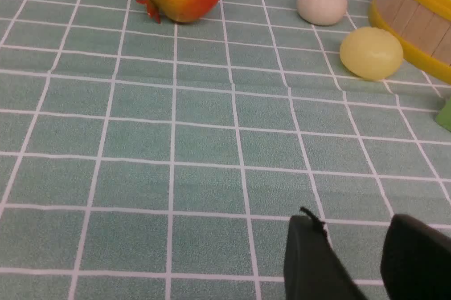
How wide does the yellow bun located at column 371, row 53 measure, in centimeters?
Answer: 5.3 centimeters.
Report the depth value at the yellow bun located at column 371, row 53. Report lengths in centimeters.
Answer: 34.4 centimeters.
